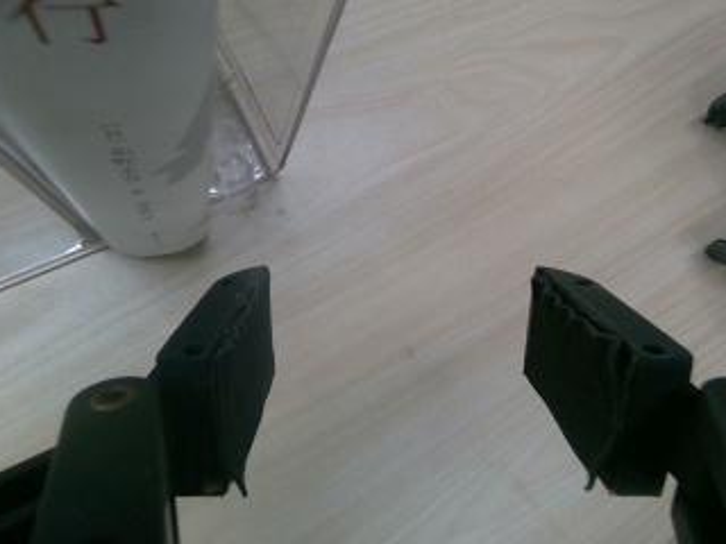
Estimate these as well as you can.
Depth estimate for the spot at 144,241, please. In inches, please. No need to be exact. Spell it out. seven inches
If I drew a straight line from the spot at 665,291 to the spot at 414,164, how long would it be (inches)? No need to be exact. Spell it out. six inches
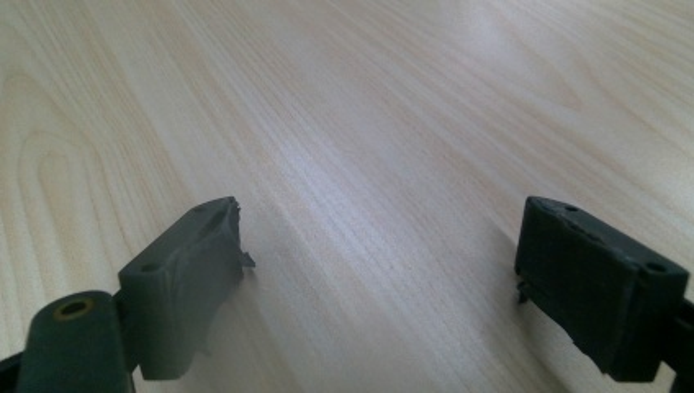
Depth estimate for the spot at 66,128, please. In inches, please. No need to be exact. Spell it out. five inches
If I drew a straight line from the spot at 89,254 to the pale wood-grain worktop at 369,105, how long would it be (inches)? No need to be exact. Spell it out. four inches
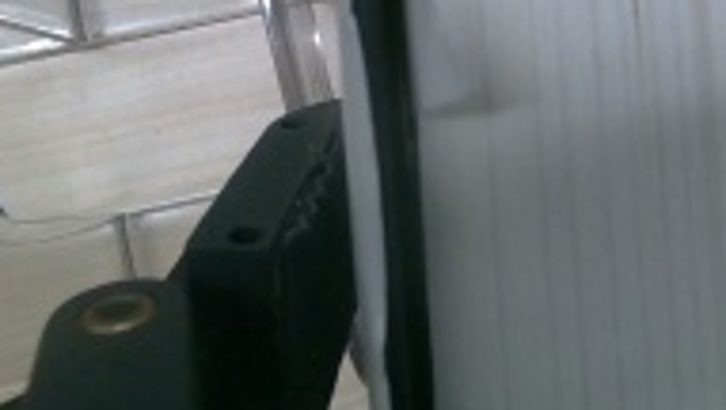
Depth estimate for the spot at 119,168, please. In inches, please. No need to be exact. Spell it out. eleven inches
